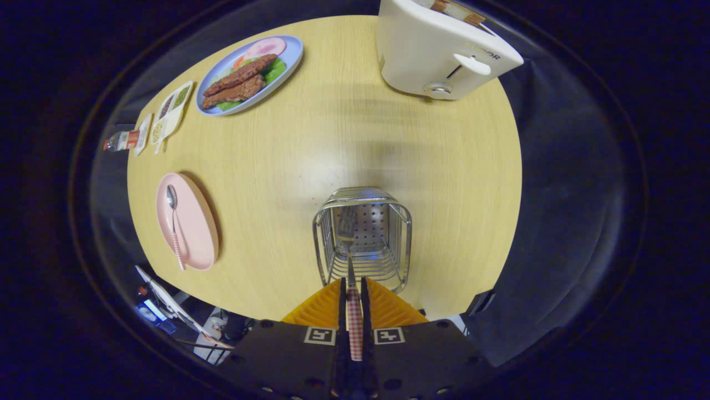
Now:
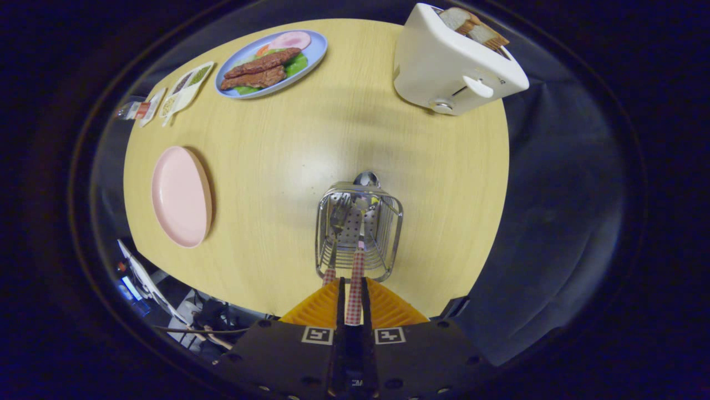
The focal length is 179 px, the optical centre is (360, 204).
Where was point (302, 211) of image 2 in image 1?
[307, 224]
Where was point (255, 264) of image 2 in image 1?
[270, 281]
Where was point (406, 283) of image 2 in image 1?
[426, 284]
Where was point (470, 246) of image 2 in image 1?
[490, 239]
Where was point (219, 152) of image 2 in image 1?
[214, 172]
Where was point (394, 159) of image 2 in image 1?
[397, 156]
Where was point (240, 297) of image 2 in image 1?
[260, 311]
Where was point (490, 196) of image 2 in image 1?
[504, 183]
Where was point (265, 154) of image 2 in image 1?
[259, 168]
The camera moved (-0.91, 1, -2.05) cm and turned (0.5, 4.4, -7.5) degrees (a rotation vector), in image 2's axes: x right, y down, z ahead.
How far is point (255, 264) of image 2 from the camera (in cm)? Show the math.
Match in image 1: (270, 281)
Lens distortion: too large to triangulate
Estimated depth ≈ 27.4 cm
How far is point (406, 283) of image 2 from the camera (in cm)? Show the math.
Match in image 1: (426, 284)
Lens distortion: too large to triangulate
Estimated depth ≈ 30.0 cm
